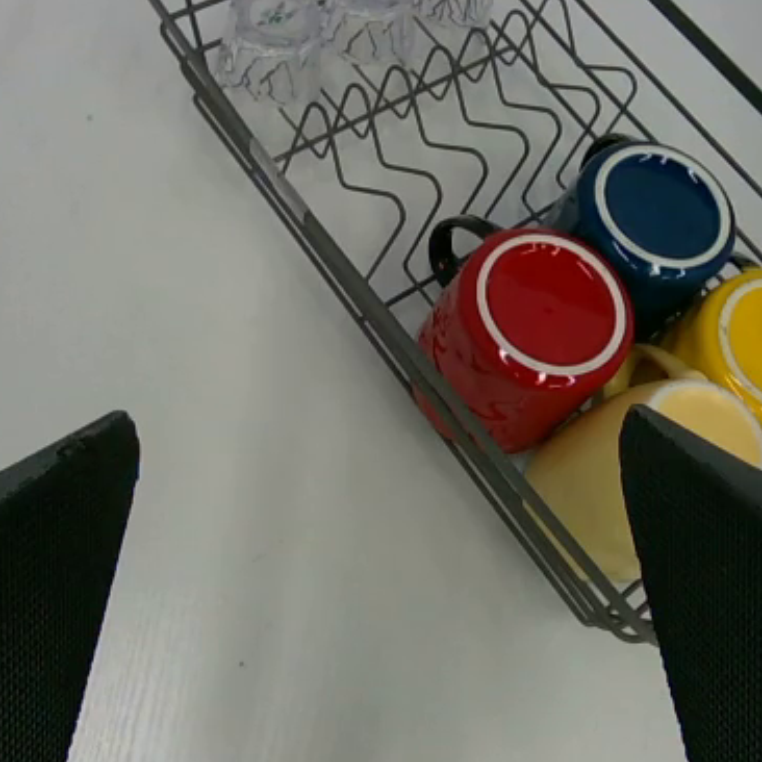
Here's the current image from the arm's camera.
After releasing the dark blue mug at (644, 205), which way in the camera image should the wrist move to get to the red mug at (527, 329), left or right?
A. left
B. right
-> A
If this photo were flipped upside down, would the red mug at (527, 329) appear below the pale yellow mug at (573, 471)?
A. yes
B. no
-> A
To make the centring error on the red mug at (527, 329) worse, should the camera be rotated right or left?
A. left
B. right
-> A
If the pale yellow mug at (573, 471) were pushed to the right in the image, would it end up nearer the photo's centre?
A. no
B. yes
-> A
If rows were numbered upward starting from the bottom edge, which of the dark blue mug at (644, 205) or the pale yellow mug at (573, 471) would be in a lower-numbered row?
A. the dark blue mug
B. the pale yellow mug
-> B
